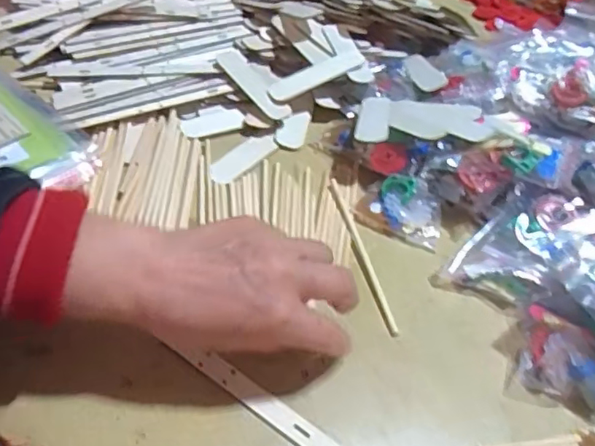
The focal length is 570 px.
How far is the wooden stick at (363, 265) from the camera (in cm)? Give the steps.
Edges: (332, 179), (394, 338)
True size ≈ 13.7 cm
Size in the image = √((394 − 332)² + (338 − 179)²) = 171 px
Distance = focal length × true size / size in the image = 570 × 13.7 / 171 = 45.7 cm
